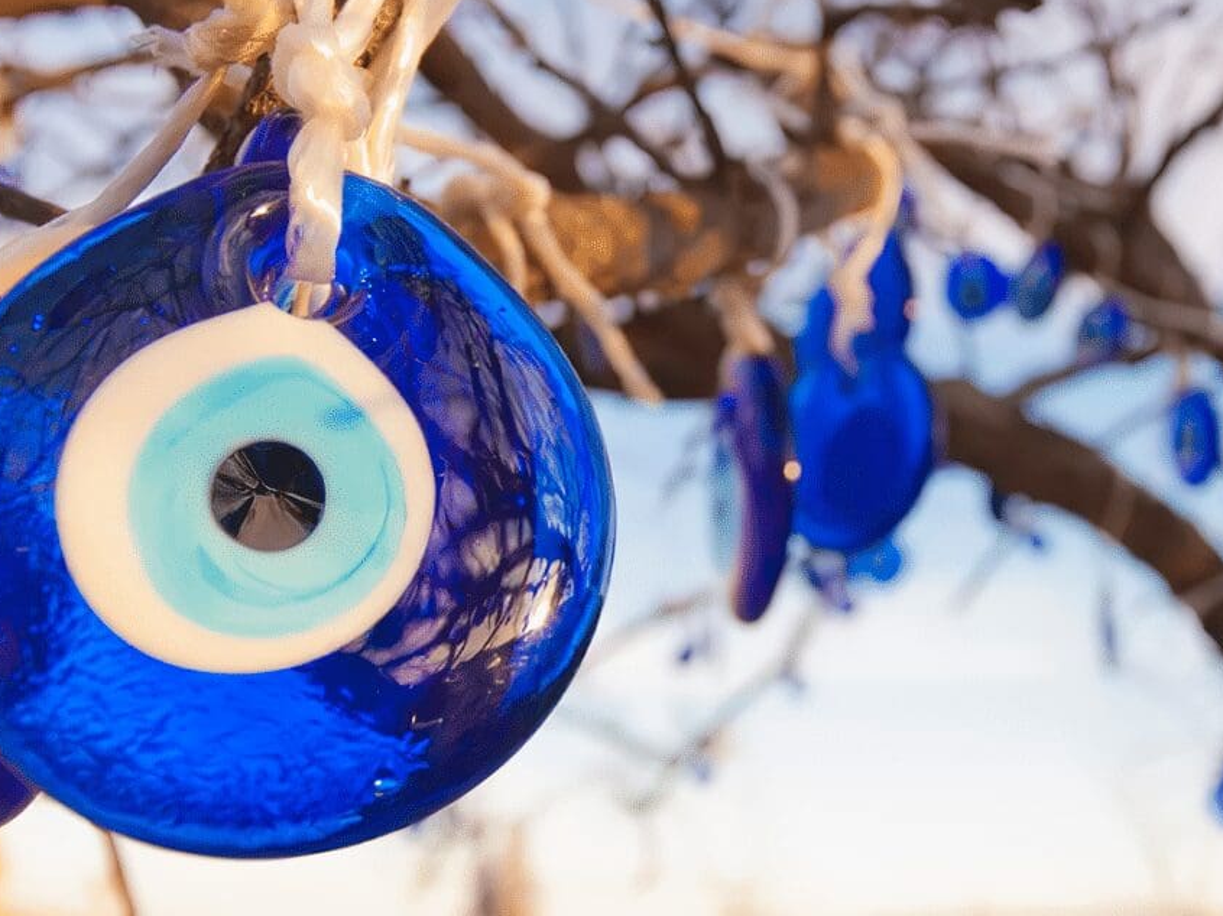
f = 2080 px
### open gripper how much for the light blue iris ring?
Close to 0.027m.

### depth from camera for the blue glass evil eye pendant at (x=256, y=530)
Approximately 0.207m.

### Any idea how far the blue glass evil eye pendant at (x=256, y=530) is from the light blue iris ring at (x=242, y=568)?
Estimated: 0.004m.

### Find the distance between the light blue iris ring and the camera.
Around 0.205m.

